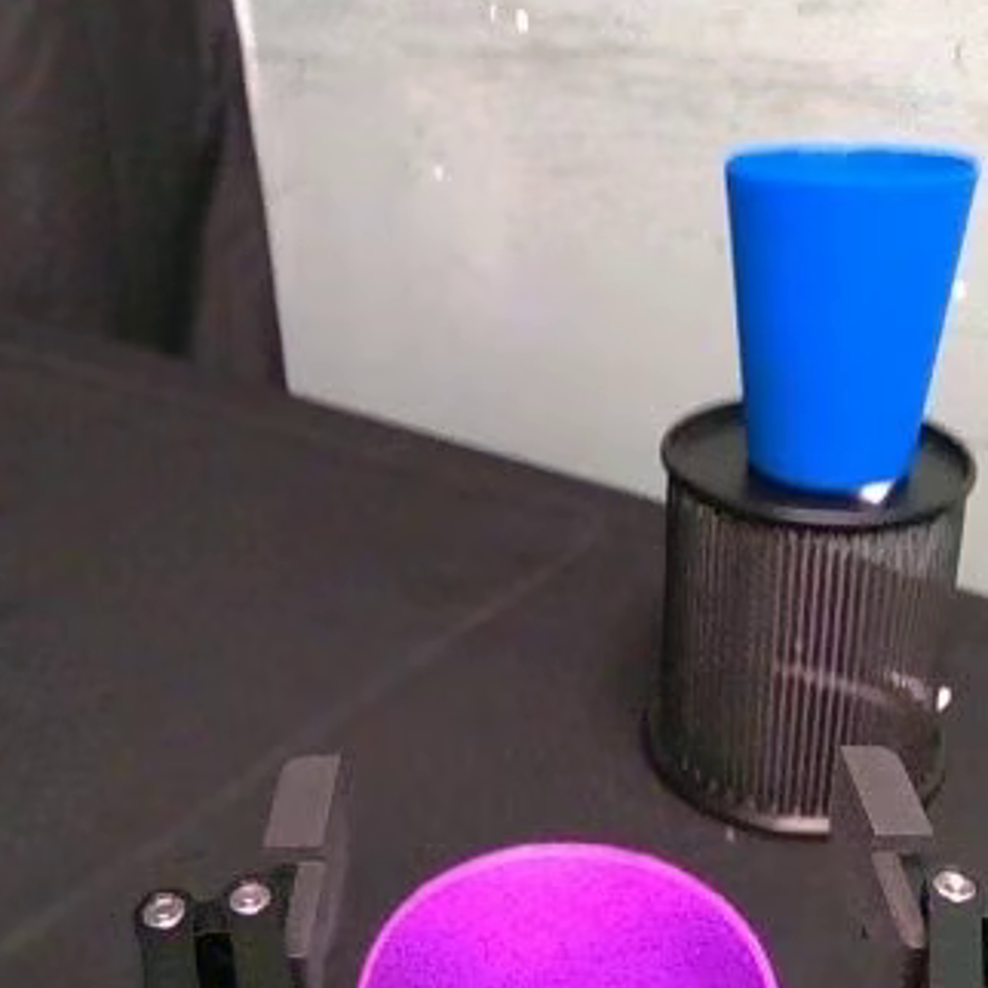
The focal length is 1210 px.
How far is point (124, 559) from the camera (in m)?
0.49
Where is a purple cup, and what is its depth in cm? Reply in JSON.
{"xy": [547, 940], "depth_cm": 22.5}
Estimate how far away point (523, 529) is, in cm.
51.4
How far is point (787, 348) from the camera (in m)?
0.30
